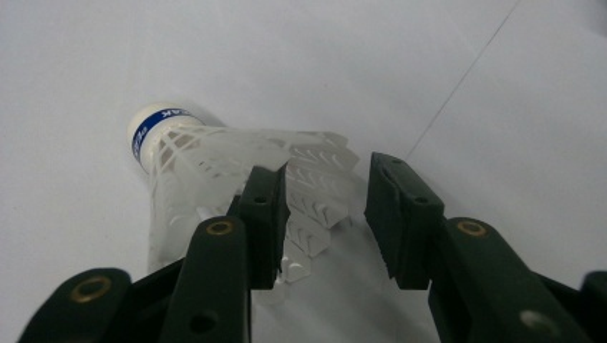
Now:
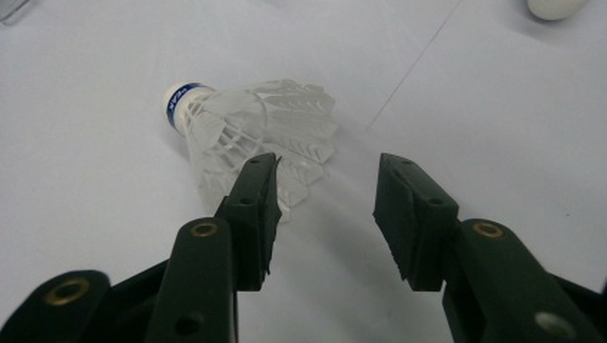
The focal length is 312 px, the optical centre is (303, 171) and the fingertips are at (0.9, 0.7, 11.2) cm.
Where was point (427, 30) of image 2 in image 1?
[482, 29]
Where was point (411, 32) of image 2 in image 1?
[462, 30]
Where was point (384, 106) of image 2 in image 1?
[424, 133]
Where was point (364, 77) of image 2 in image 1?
[399, 92]
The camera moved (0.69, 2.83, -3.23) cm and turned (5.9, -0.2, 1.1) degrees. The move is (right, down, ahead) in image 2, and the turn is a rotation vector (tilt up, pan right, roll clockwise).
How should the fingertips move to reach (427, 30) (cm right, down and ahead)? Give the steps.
Same point in image 1: (482, 29)
Lens distortion: small
Without the rotation = (482, 29) rotated by (-5.9, 0.2, -1.1) degrees = (474, 63)
Parallax in x = 474 - 427 = 47 px
Pixels from centre = 474 - 303 = 171 px
Depth = (focal length * move right - pixels from centre * move ahead) / parallax = (312 * 0.69 - 171 * (-3.23)) / 47 = (215.28 - (-552.33)) / 47 = 767.61 / 47 = 16.3 cm
Right of the camera = (x - centre x) * depth / focal length = (427 - 303) * 16.3 / 312 = 6.5 cm
Down from the camera = (y - centre y) * depth / focal length = (30 - 171) * 16.3 / 312 = -7.4 cm
Offset = (right, down, depth) - fingertips = (6.5, -7.4, 16.3) - (0.9, 0.7, 11.2) = (5.6, -8.1, 5.1) cm
Between the fingers? no
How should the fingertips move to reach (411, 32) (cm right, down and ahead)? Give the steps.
Same point in image 1: (462, 30)
Lens distortion: small
Without the rotation = (462, 30) rotated by (-5.9, 0.2, -1.1) degrees = (455, 64)
Parallax in x = 455 - 411 = 44 px
Pixels from centre = 455 - 303 = 152 px
Depth = (focal length * move right - pixels from centre * move ahead) / parallax = (312 * 0.69 - 152 * (-3.23)) / 44 = (215.28 - (-490.96)) / 44 = 706.24 / 44 = 16.1 cm
Right of the camera = (x - centre x) * depth / focal length = (411 - 303) * 16.1 / 312 = 5.6 cm
Down from the camera = (y - centre y) * depth / focal length = (32 - 171) * 16.1 / 312 = -7.2 cm
Offset = (right, down, depth) - fingertips = (5.6, -7.2, 16.1) - (0.9, 0.7, 11.2) = (4.7, -7.9, 4.9) cm
Between the fingers? no
